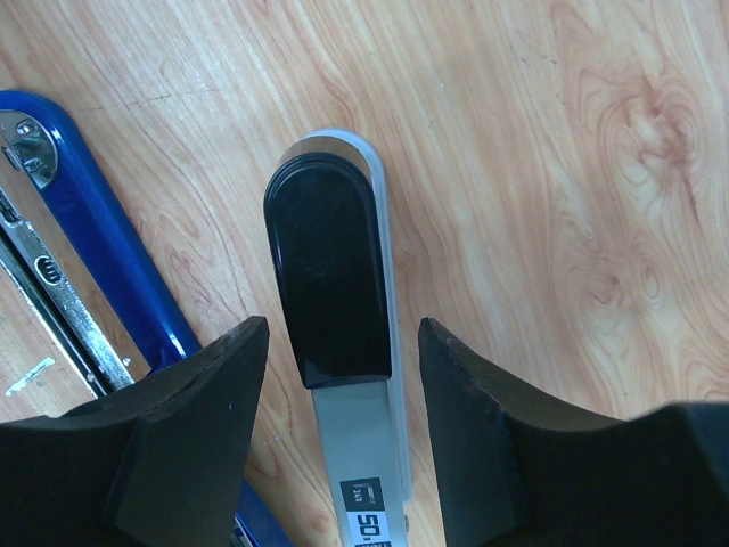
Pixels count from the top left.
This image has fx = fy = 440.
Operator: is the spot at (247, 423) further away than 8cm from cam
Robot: yes
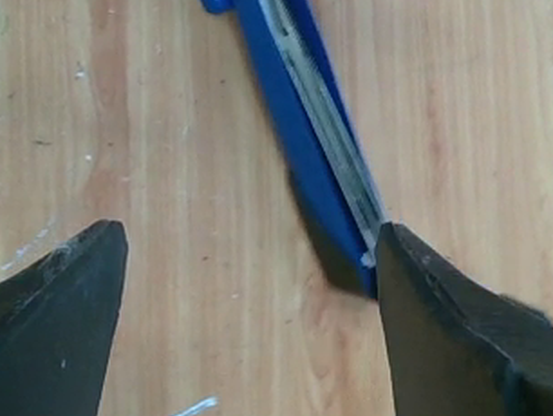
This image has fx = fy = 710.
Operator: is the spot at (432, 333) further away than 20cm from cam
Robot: no
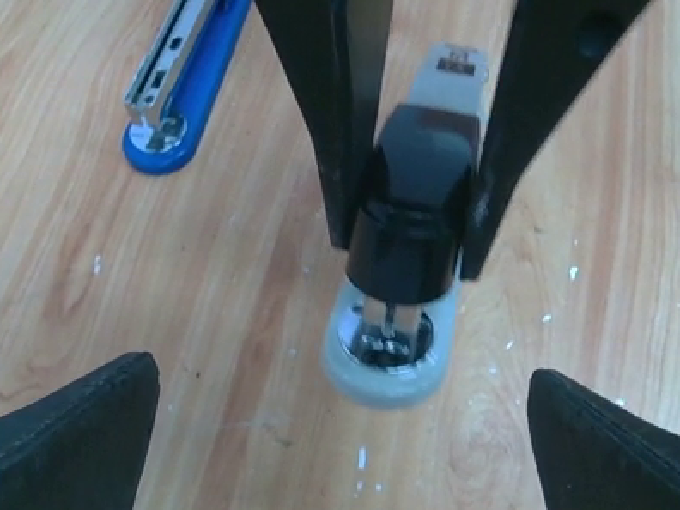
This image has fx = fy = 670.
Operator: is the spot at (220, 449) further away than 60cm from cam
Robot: no
